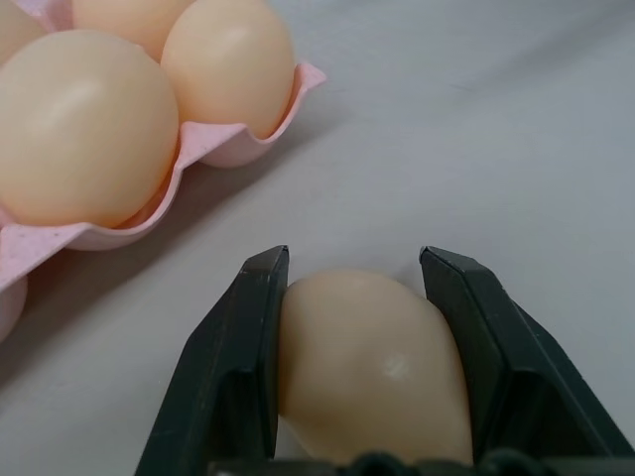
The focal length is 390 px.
The camera sees the spot at (438, 365) at a depth of 0.072 m.
Looking through the camera, the spot at (335, 435) is about 0.070 m away.
Going straight from the spot at (438, 365) to the spot at (132, 178) covers 0.075 m.
Looking through the camera, the spot at (66, 365) is about 0.097 m away.
The spot at (263, 40) sits 0.108 m from the camera.
A string stretched from the spot at (248, 242) to the spot at (335, 435) would measure 0.063 m.
